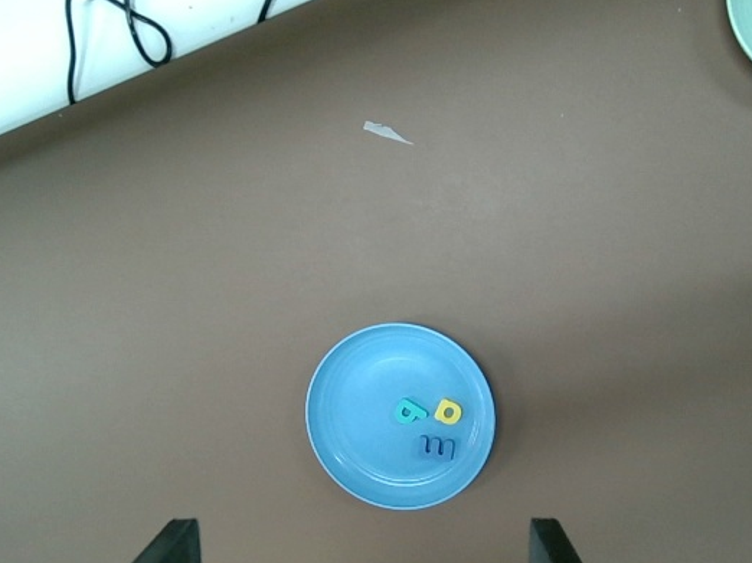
**Question:** Robot self-check: advance 20 in in gripper direction; still short of the blue plate at <362, 413>? Answer yes or no.
**Answer:** No.

**Question:** The gripper needs to line up with the blue plate at <362, 413>; what side-to-side move does that take?
**Answer:** Left: 1.3 in.

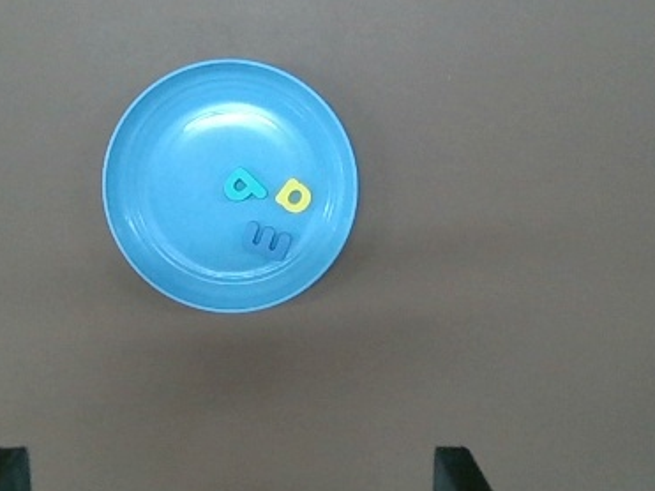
**Question:** Robot self-check: advance 30 in in gripper direction; still short of the blue plate at <177, 152>? Answer yes or no.
**Answer:** No.

**Question:** The gripper needs to line up with the blue plate at <177, 152>; what side-to-side move does that take?
**Answer:** Left: 2.8 in.

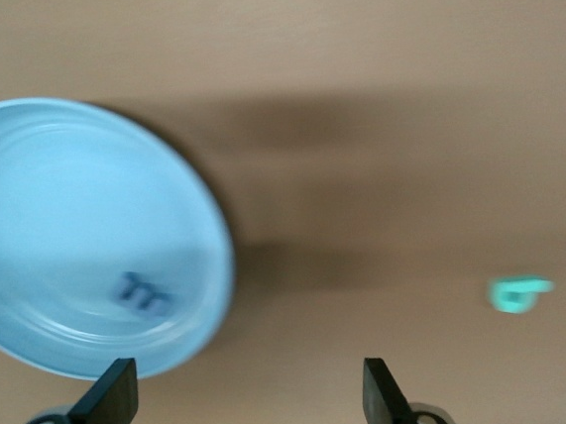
**Question:** Robot self-check: advance 2 in in gripper direction; still short of the blue plate at <45, 207>? Answer yes or no.
**Answer:** Yes.

**Question:** The gripper needs to line up with the blue plate at <45, 207>; what side-to-side move does that take?
**Answer:** Left: 5.5 in.

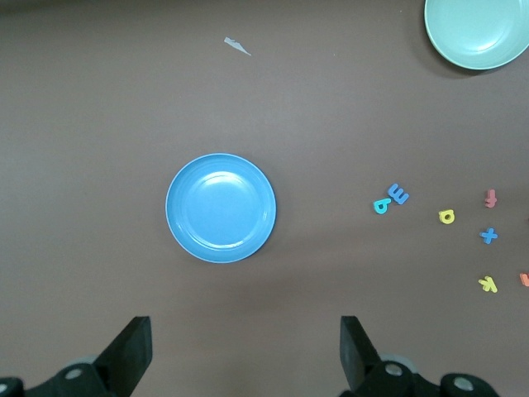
**Question:** Robot self-check: advance 40 in in gripper direction; still short of the blue plate at <221, 207>? Answer yes or no.
**Answer:** No.

**Question:** The gripper needs to line up with the blue plate at <221, 207>; what side-to-side move does that take?
**Answer:** Left: 3.0 in.

